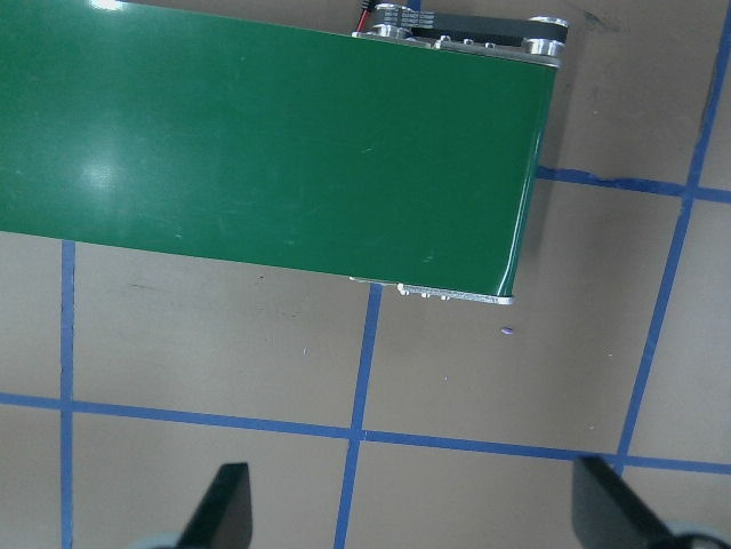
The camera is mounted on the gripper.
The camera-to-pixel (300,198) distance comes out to 0.349 meters.
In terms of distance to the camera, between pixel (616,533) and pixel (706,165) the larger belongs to pixel (706,165).
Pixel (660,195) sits 0.422 meters from the camera.
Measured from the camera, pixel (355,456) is 0.463 meters away.
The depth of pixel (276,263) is 0.356 meters.
